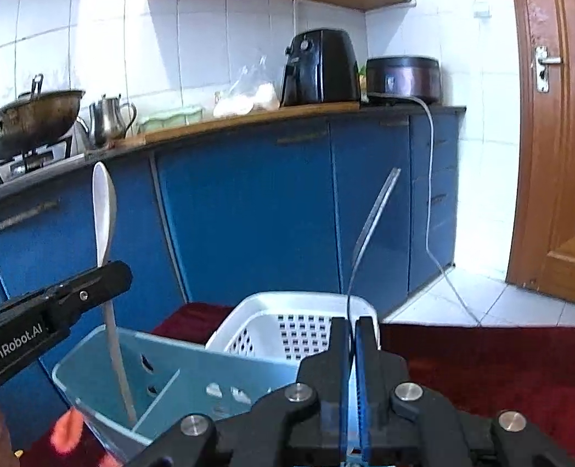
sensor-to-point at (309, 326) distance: 0.313 metres
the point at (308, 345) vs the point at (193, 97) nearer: The point at (308, 345)
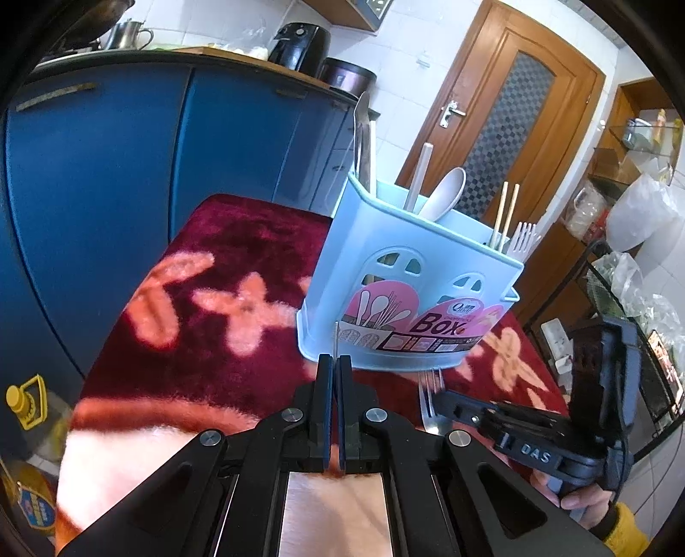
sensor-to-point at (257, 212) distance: 0.370 metres
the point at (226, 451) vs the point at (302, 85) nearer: The point at (226, 451)
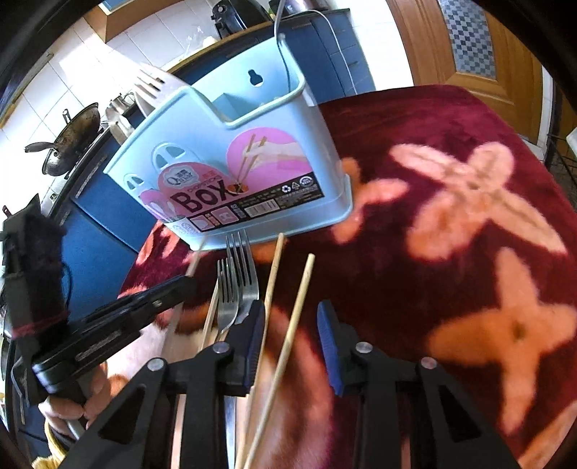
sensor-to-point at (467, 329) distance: 0.083 metres
